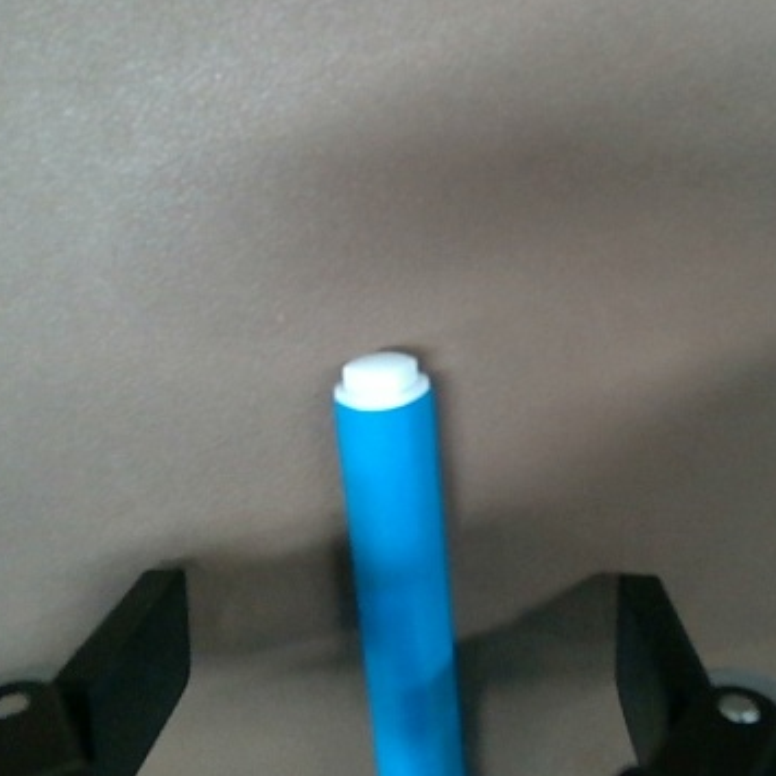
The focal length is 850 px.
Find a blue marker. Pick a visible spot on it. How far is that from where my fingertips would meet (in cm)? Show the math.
Where the fingertips would meet: pixel (411, 604), depth ~ 16.4 cm
Blue marker: pixel (405, 586), depth ~ 14.1 cm
Ahead = object depth - fingertip depth = 14.1 - 16.4 = -2.3 cm
Right of the fingertips ~ 0.1 cm
Down from the fingertips ~ -1.1 cm
Distance = sqrt(ahead**2 + right**2 + down**2) = sqrt((-2.3)**2 + 0.1**2 + (-1.1)**2) = 2.6 cm
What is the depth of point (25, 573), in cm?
15.1
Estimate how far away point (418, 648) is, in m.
0.144
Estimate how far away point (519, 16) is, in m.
0.134
